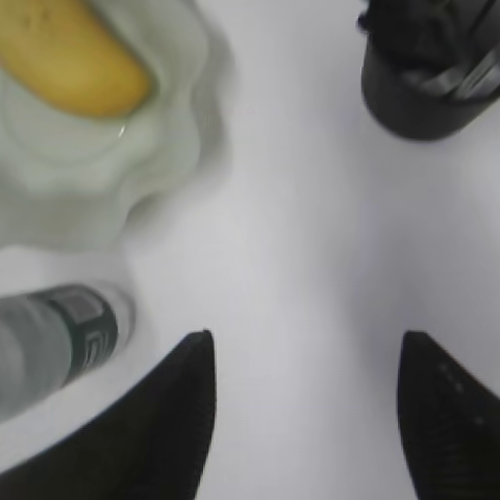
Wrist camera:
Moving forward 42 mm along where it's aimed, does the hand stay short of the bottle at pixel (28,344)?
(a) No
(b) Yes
b

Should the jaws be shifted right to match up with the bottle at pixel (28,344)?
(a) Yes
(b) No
b

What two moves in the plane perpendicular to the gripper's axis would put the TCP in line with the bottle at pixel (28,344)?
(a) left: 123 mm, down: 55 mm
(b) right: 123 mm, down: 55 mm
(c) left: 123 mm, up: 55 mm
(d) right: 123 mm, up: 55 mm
a

